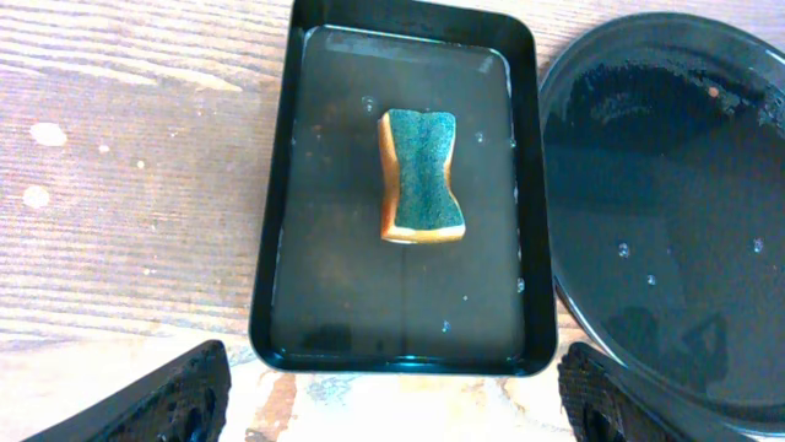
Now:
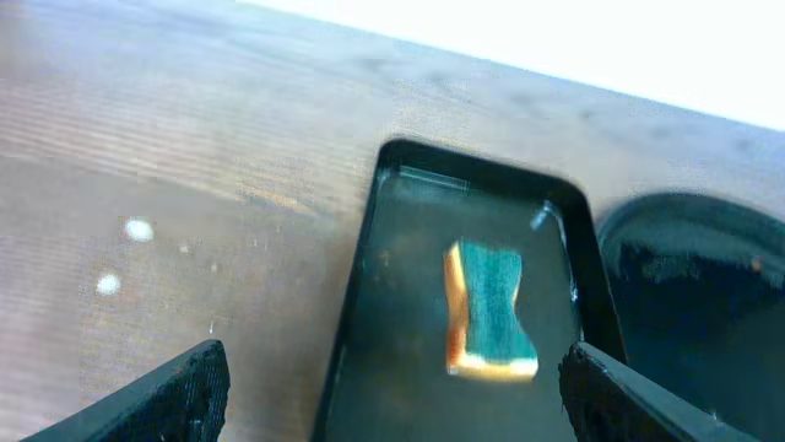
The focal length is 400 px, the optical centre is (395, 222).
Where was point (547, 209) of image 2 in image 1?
[494, 50]
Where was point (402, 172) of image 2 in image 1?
[328, 24]
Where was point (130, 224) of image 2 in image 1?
[37, 127]
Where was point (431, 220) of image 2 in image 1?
[364, 80]
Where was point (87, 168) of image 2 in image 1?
out of view
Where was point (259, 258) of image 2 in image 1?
[184, 147]
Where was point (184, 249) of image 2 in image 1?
[104, 148]
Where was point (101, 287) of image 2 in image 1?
[28, 199]
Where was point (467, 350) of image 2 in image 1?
[396, 222]
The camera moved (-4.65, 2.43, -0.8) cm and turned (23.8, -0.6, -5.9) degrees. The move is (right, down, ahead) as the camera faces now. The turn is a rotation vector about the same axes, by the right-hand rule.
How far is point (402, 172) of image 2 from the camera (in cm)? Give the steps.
In image 1: (328, 24)
Lens distortion: small
With the camera's turn undone = (328, 24) rotated by (-23.8, 0.6, 5.9) degrees = (350, 199)
Parallax in x = 350 - 402 = -52 px
Pixels from centre = 350 - 395 = -45 px
Depth = (focal length * move right - pixels from centre * move ahead) / parallax = (400 * (-4.65) - (-45) * (-0.8)) / (-52) = (-1860 - 36) / (-52) = -1896 / (-52) = 36.5 cm
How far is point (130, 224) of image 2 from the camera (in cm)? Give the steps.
In image 1: (37, 127)
Lens distortion: small
With the camera's turn undone = (37, 127) rotated by (-23.8, 0.6, 5.9) degrees = (57, 260)
Parallax in x = 57 - 130 = -73 px
Pixels from centre = 57 - 395 = -338 px
Depth = (focal length * move right - pixels from centre * move ahead) / parallax = (400 * (-4.65) - (-338) * (-0.8)) / (-73) = (-1860 - 270.4) / (-73) = -2130.4 / (-73) = 29.2 cm
